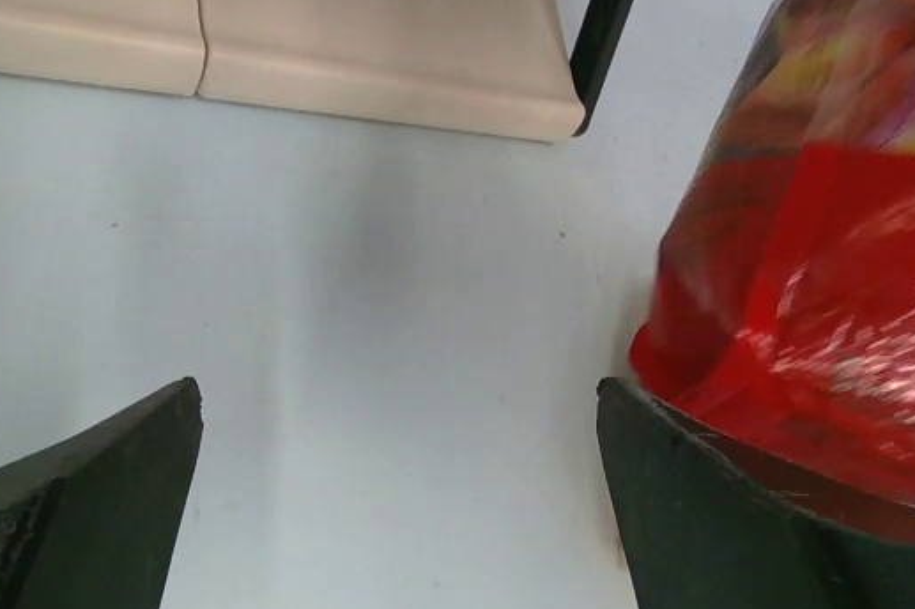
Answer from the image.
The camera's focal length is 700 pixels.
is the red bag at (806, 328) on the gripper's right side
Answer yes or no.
Yes
